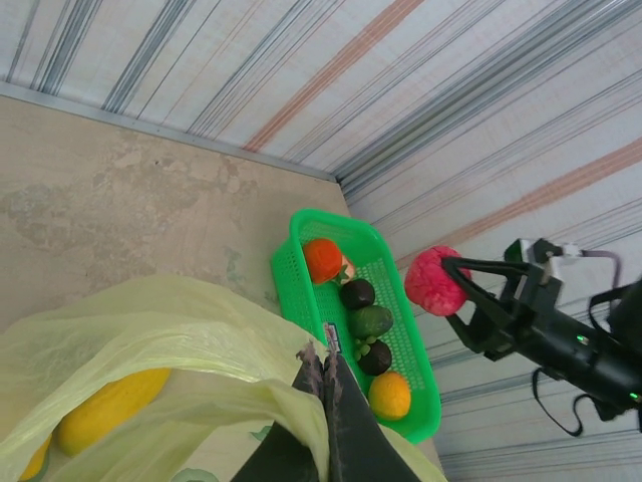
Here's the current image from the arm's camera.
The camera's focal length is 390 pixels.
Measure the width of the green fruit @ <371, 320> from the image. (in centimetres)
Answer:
5.1
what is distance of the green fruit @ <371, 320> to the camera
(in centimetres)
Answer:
67.9
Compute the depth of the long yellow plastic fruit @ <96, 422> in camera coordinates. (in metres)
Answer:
0.309
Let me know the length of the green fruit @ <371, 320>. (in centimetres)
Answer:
8.2
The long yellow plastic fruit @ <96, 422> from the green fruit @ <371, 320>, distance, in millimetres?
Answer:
458
